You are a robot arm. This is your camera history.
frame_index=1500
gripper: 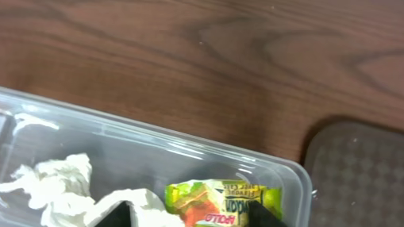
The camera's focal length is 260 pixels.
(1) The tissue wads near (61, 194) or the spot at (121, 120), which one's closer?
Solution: the tissue wads near (61, 194)
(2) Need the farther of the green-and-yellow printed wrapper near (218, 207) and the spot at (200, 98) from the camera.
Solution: the spot at (200, 98)
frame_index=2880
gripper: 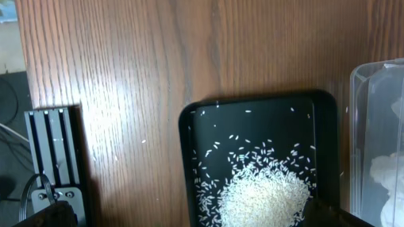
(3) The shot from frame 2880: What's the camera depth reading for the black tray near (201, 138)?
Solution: about 348 millimetres
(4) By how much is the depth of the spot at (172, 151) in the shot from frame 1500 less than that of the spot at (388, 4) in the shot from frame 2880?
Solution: 50 millimetres
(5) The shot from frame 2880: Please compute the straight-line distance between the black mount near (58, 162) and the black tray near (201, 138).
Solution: about 194 millimetres
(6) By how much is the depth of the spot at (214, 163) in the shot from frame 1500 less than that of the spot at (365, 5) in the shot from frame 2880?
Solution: 53 millimetres
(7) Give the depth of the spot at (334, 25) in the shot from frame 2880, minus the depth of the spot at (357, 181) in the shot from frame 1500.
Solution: 57 millimetres
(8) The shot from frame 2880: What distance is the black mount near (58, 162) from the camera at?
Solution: about 331 millimetres
